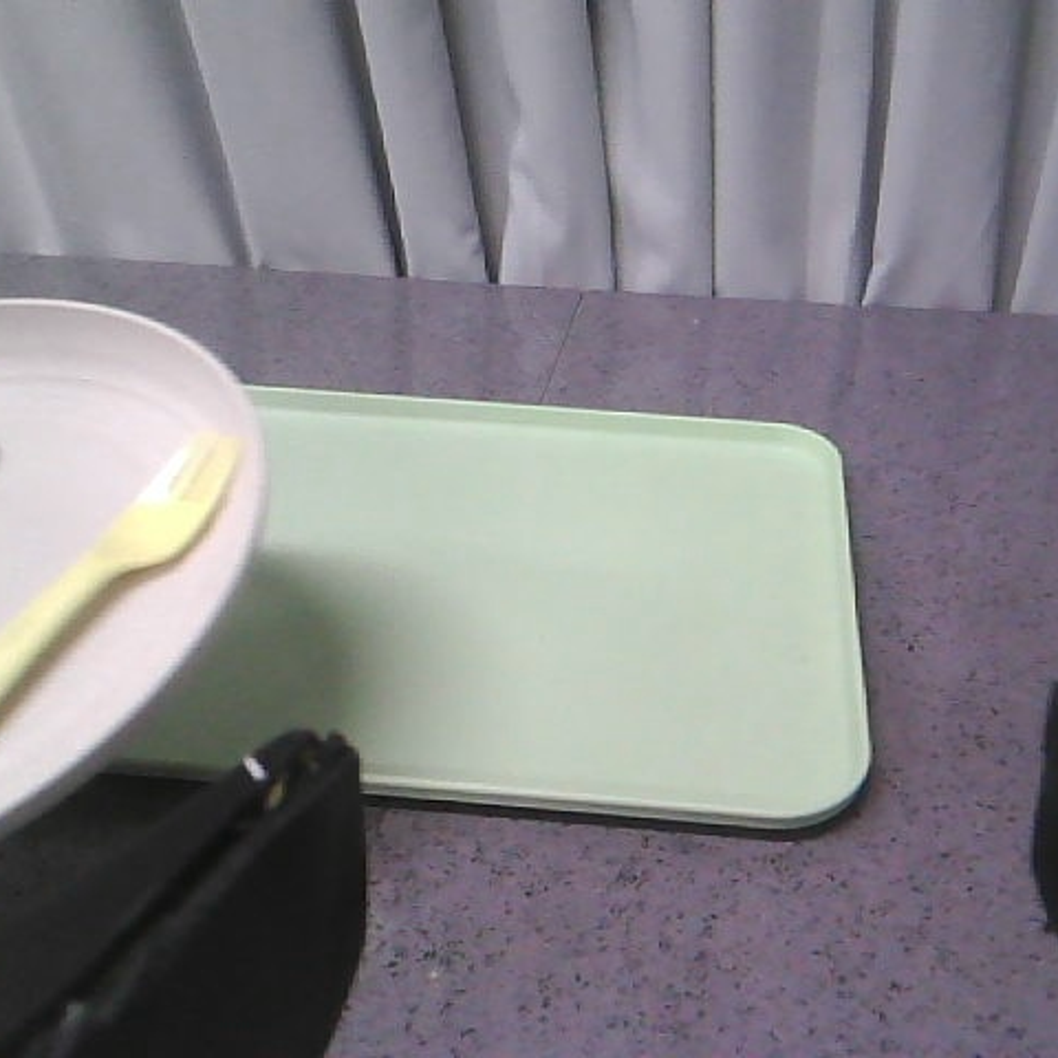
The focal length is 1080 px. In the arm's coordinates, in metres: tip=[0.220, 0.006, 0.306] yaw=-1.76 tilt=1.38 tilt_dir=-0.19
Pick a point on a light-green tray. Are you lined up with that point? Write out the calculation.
Light-green tray: pixel (547, 607)
Spot straight below the gripper: below the picture
Error right in the picture ≈ -0.057 m
Error up in the picture ≈ 0.278 m
Picture right, in the arm's axes = (cos(yaw), sin(yaw)) = (cos(-1.76), sin(-1.76)) = (-0.188, -0.982)
Picture up, in the arm's axes = (-sin(yaw), cos(yaw)) = (0.982, -0.188)
Move = error right × picture right + error up × picture up = -0.057 × (-0.188, -0.982) + 0.278 × (0.982, -0.188) = (0.284, 0.004) m
New position = tip + move = (0.220, 0.006) + (0.284, 0.004) = (0.504, 0.010) m
Distance to move = √(0.284² + 0.004²) = 0.284 m
Lined up (within 0.02 m)? 0.284 ≥ 0.02, so no
